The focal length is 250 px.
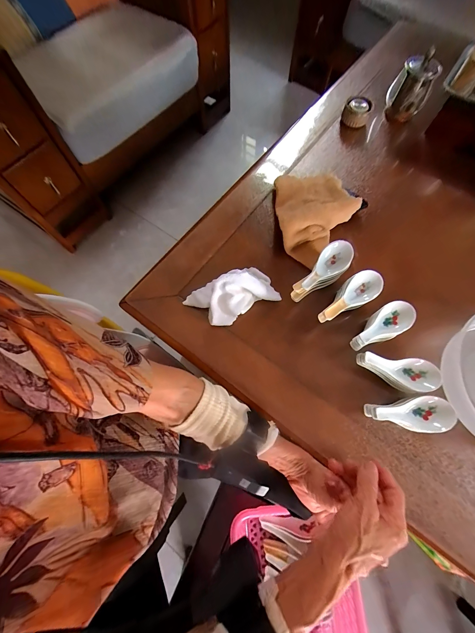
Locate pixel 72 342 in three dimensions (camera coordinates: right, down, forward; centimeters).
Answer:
(-12.8, 2.0, 19.4)

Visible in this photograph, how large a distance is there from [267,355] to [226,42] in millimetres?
1547

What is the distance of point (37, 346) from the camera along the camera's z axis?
16.9cm

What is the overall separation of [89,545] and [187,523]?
2.152 ft

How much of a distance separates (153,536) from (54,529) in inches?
8.65

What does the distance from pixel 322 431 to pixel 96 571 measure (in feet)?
1.065

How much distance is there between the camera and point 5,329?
14.7 cm

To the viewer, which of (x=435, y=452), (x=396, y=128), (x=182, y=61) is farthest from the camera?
(x=182, y=61)

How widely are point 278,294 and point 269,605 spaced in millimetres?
373

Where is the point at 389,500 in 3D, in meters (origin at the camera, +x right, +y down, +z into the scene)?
(0.166, 0.202, 0.274)

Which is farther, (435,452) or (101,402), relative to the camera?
(435,452)

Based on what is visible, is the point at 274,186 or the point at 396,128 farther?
the point at 396,128

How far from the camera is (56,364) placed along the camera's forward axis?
0.182 m

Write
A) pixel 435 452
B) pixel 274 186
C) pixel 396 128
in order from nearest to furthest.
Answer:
pixel 435 452 → pixel 274 186 → pixel 396 128

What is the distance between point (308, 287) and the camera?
382 mm

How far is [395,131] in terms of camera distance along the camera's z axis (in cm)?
64.2

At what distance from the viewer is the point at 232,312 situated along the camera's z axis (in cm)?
40.5

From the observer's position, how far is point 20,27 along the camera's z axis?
75.5 centimetres

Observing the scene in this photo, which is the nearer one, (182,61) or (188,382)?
(188,382)

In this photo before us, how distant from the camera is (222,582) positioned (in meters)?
0.244

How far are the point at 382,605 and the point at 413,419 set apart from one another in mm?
795

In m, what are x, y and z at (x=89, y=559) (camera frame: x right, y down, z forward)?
(-0.160, 0.263, 0.271)

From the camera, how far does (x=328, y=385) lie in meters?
0.422
